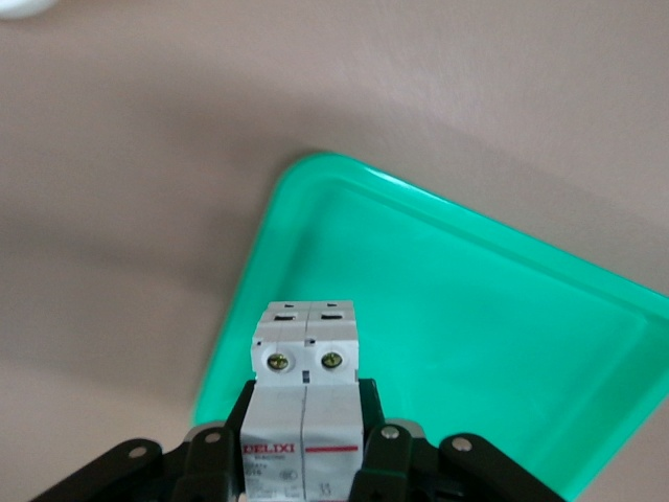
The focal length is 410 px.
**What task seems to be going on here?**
Moving a held part to or from a tray

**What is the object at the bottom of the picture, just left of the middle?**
It is a white two-pole circuit breaker.

**How far back from the lens is the white-grey block at pixel 305,382? Roughly is fine. Reply in plain English.**
Roughly 143 mm from the viewpoint.

**What is the range offset of the spot at 479,305 behind the spot at 584,35? Roughly is fine. Reply in plain English.**
About 63 mm further away.

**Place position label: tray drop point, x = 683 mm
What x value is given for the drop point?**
683 mm

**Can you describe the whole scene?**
A black gripper at the bottom edge holds a white circuit breaker with red markings. Behind it, a shiny green plastic tray lies at an angle on a plain beige surface. Soft shadows fall on the surface to the left, and part of a white object shows in the top left corner.

**Camera distance of the spot at 424,198? Roughly is fine. Reply in plain English.**
It's 252 mm away.

